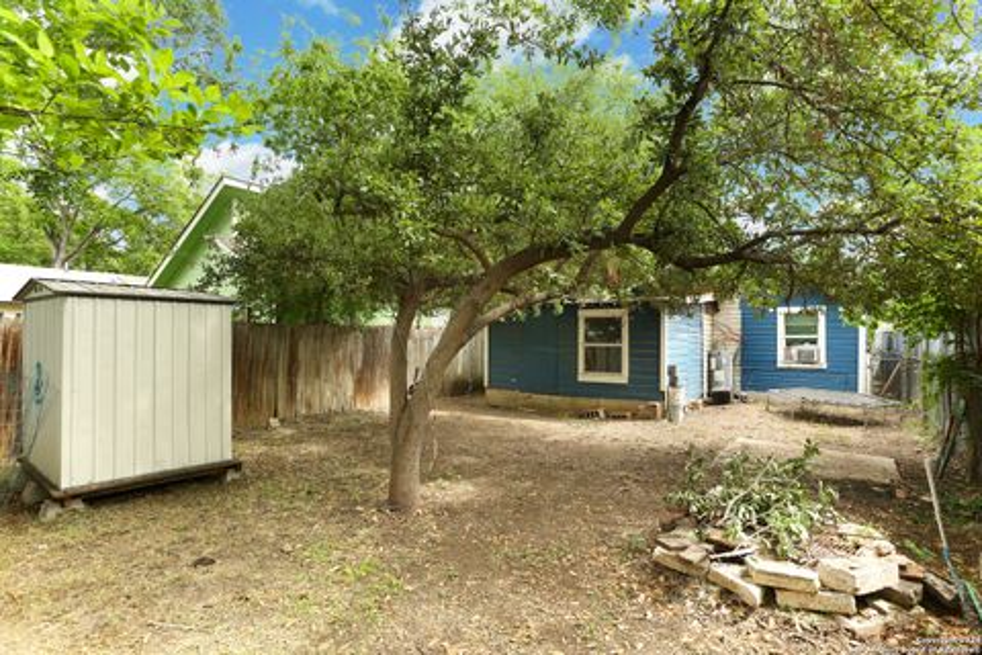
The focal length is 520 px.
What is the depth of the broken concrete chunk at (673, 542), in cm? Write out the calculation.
Opposite edges: (655, 541), (696, 541)
Real size ~ 30.3 cm
Size in the image = 696 - 655 = 41 px
Distance = focal length * real size / size in the image = 520 * 30.3 / 41 = 384.3 cm
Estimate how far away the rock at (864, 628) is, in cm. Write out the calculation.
Opposite edges: (841, 625), (886, 623)
Real size ~ 26.2 cm
Size in the image = sqrt((886 - 841)**2 + (625 - 623)**2) = 45 px
Distance = focal length * real size / size in the image = 520 * 26.2 / 45 = 302.8 cm
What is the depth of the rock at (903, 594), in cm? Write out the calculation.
Opposite edges: (879, 592), (921, 603)
Real size ~ 27.0 cm
Size in the image = sqrt((921 - 879)**2 + (603 - 592)**2) = 43 px
Distance = focal length * real size / size in the image = 520 * 27.0 / 43 = 326.5 cm
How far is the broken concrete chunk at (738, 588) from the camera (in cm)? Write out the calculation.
Opposite edges: (709, 565), (763, 600)
Real size ~ 41.8 cm
Size in the image = sqrt((763 - 709)**2 + (600 - 565)**2) = 64 px
Distance = focal length * real size / size in the image = 520 * 41.8 / 64 = 339.6 cm
